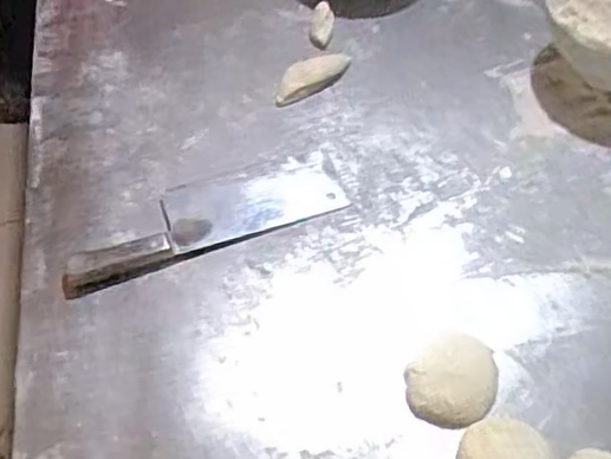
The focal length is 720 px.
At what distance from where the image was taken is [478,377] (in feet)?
1.937

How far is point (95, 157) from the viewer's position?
75.5 centimetres

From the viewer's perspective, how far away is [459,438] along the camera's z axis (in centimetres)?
56.6

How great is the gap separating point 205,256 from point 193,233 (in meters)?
0.028

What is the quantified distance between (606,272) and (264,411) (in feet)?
1.067

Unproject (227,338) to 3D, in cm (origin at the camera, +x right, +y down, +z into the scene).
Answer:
(-6.8, 9.6, 63.0)

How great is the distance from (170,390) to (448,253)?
10.91 inches

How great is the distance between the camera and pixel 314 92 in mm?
783

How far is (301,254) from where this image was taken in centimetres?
67.5

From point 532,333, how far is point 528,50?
0.344 meters

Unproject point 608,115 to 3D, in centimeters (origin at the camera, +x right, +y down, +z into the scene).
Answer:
(30.6, -11.5, 74.1)

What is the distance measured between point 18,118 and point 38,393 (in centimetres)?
148.3

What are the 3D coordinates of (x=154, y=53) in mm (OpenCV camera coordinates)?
(-179, -207, 847)

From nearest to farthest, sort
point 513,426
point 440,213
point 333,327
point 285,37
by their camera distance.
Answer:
point 513,426
point 333,327
point 440,213
point 285,37

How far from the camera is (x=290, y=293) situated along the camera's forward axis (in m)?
0.652

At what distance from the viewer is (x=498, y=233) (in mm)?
680

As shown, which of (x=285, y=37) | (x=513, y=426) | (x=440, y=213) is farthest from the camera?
(x=285, y=37)

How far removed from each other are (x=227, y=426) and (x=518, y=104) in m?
0.448

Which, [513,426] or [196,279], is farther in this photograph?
[196,279]

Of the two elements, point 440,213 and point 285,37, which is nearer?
point 440,213

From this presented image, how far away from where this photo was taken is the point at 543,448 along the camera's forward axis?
1.801 feet

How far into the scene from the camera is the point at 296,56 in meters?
0.827
